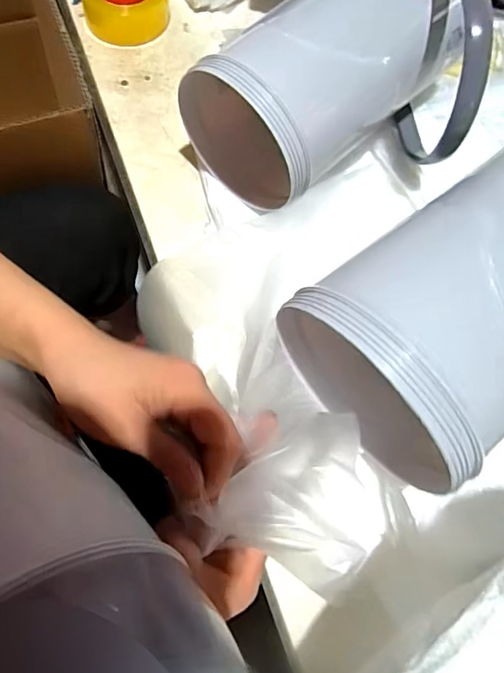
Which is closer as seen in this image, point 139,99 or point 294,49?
point 294,49

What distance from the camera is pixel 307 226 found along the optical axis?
0.47 meters

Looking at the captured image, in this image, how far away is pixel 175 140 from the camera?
0.50 m

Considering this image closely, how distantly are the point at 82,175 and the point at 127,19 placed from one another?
25.0cm

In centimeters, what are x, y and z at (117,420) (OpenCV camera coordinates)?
(-8.1, 4.4, 23.9)

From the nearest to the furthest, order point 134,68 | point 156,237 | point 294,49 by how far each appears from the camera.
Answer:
1. point 294,49
2. point 156,237
3. point 134,68

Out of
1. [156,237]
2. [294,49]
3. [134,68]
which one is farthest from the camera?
[134,68]

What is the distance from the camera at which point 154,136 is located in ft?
1.65

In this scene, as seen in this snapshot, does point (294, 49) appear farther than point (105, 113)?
No

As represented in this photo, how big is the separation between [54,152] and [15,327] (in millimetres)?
253

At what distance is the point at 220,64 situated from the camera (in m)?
0.35

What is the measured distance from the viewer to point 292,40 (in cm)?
35.1

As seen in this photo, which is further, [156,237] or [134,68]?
[134,68]

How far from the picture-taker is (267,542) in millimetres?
242

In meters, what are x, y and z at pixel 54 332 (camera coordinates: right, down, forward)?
(-0.130, -0.004, 0.256)

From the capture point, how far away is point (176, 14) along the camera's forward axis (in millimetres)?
563

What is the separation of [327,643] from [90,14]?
0.75 m

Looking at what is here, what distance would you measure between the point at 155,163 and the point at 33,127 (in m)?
0.15

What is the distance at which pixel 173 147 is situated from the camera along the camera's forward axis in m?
0.50

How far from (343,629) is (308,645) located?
3.1 centimetres

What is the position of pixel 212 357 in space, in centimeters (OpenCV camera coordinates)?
(-3.8, 1.2, 32.5)

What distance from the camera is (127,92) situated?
50.7cm

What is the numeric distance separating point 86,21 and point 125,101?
0.515 ft
